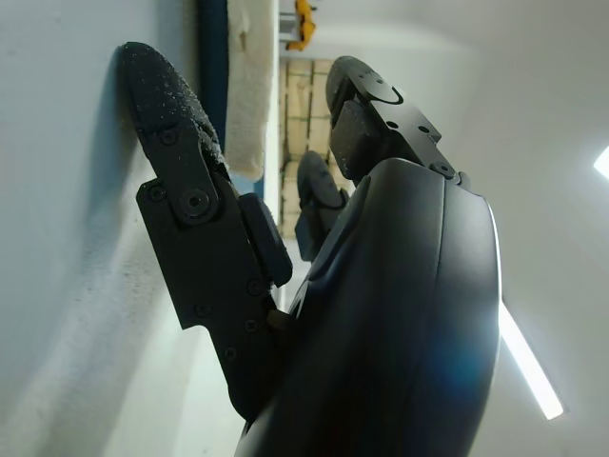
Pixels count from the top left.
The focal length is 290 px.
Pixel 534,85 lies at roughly 8.5 ft from the camera.
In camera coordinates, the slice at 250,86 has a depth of 0.4 ft.
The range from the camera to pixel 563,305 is 7.0 ft.
